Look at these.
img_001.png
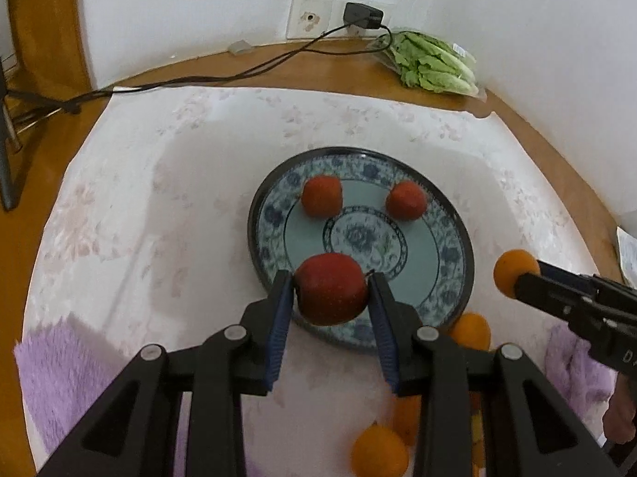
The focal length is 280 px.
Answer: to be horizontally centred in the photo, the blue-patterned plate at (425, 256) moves left.
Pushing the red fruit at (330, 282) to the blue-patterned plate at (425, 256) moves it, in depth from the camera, farther
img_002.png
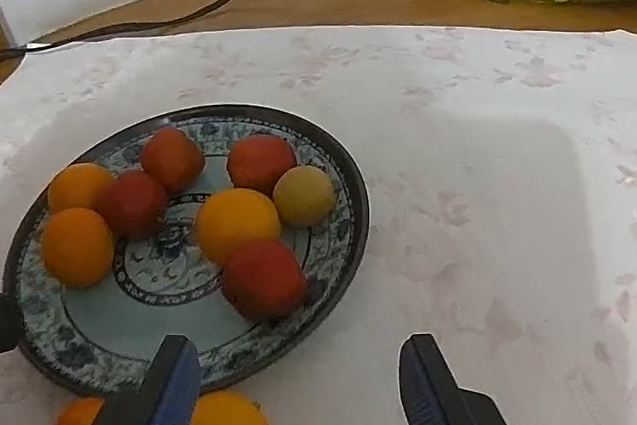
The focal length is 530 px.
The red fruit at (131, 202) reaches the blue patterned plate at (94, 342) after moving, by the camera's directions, 1 cm to the left, 6 cm down and 2 cm back.
